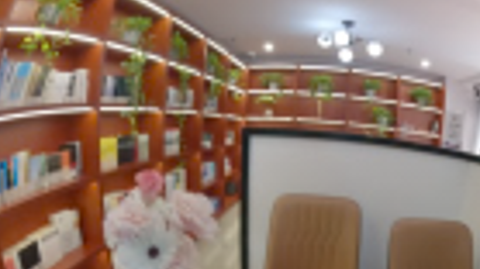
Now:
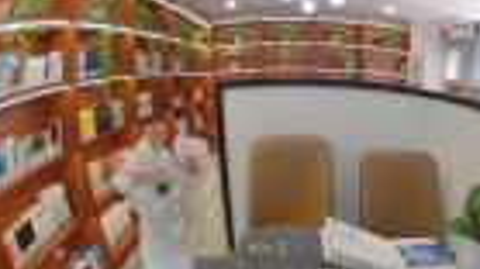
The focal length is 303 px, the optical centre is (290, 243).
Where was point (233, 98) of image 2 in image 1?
[260, 147]
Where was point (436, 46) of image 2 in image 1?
[470, 104]
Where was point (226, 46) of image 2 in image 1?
[261, 91]
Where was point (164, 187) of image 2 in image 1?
[155, 251]
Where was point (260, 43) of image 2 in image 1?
[295, 91]
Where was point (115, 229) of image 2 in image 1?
hidden
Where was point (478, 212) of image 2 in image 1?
out of view
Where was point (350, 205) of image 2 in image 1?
out of view
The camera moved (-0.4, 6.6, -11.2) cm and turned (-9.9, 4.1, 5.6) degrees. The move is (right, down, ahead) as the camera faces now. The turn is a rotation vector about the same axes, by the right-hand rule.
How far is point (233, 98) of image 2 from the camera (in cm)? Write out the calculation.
Match in image 1: (260, 147)
Lens distortion: too large to triangulate
Estimated depth: about 141.1 cm
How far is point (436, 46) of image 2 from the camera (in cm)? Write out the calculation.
Match in image 1: (470, 104)
Lens distortion: too large to triangulate
Estimated depth: about 353.2 cm
